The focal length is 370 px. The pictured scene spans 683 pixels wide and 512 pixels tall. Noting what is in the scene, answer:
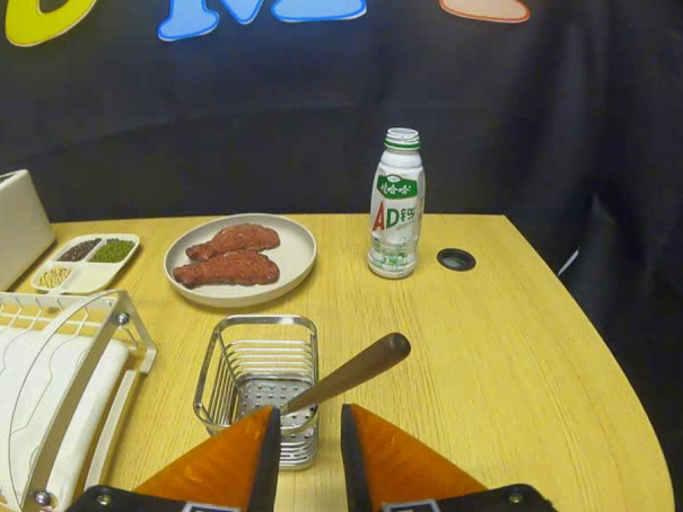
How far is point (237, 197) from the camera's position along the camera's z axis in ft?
1.996

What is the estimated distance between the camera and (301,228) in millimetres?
506

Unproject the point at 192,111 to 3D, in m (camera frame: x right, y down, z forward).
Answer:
(-0.234, -0.271, 0.518)

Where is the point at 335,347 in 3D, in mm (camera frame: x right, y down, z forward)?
(-4, 100, 340)

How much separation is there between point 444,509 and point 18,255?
2.079 ft

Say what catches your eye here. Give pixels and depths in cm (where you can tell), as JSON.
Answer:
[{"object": "wire basket", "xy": [256, 377]}, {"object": "bottle", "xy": [396, 203], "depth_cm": 38.6}, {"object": "white dish rack", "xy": [2, 388]}, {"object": "wooden worktop", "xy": [504, 377], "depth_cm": 30.5}, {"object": "spoon", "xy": [358, 368]}]

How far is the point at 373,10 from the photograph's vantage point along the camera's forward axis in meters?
0.442

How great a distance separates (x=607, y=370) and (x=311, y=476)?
1.067ft

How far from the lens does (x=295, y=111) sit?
53.2 centimetres

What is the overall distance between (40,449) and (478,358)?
36.8 centimetres

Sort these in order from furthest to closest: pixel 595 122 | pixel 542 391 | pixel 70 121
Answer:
pixel 595 122 → pixel 70 121 → pixel 542 391

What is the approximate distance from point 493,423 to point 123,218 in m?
0.690

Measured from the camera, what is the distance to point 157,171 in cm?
57.1

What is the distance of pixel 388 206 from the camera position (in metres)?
0.392

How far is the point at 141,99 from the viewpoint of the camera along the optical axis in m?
0.496

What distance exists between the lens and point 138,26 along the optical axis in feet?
1.375

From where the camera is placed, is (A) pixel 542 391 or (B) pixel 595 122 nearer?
(A) pixel 542 391

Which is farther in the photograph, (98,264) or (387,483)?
(98,264)
